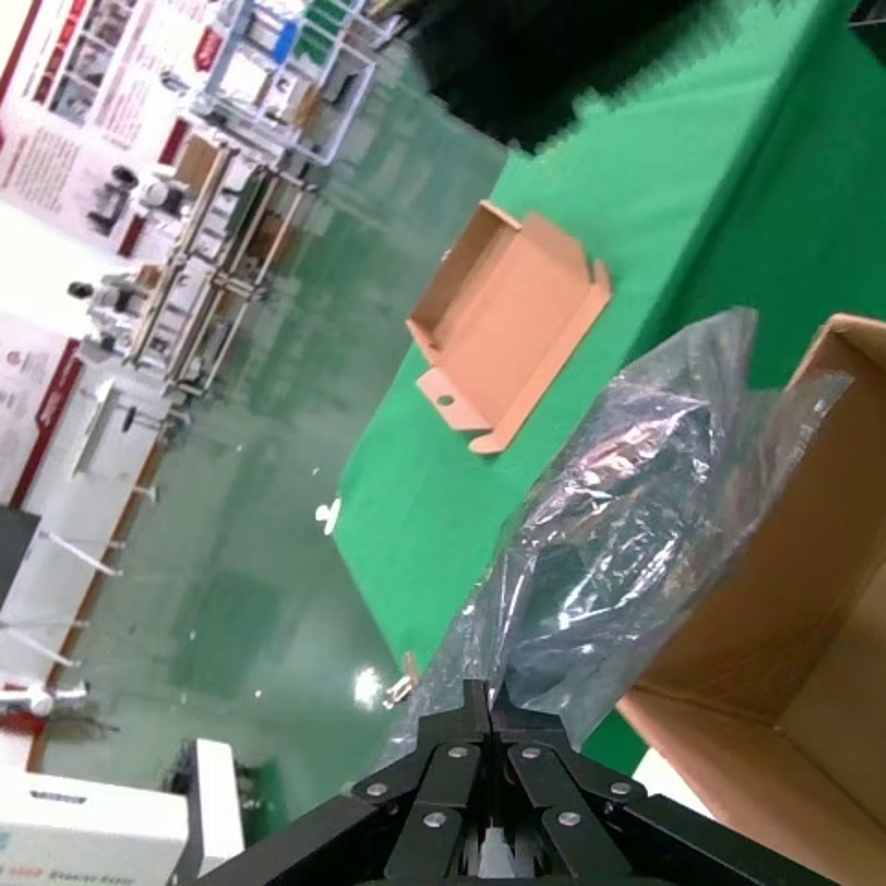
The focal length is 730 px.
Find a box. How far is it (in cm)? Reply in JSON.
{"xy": [510, 303], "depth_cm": 101.8}
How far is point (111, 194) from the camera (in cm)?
746.6
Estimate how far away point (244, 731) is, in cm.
334.9
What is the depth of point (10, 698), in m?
2.60
